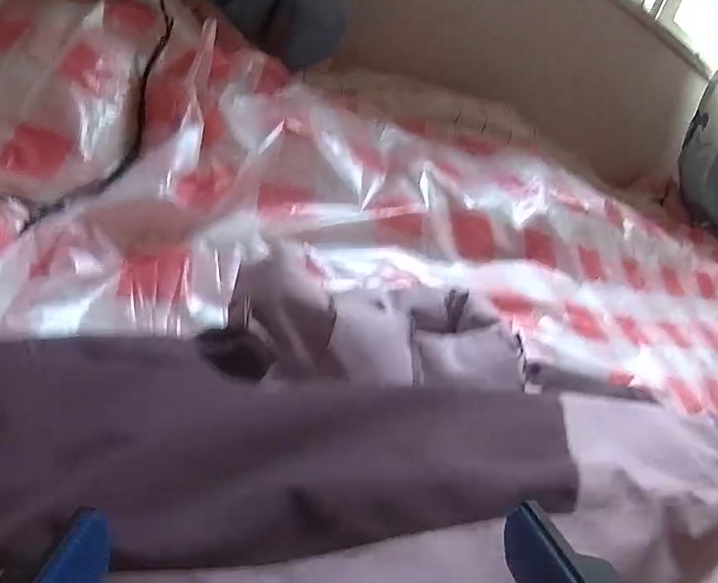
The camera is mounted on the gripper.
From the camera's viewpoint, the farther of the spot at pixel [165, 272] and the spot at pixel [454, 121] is the spot at pixel [454, 121].
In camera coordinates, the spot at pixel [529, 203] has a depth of 28.9 inches.
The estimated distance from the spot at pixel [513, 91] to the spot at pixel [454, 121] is 10.4 inches.
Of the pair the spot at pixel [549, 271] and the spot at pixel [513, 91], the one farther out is the spot at pixel [513, 91].
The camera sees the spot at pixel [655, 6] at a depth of 38.3 inches.
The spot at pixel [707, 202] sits 42.3 inches from the camera.
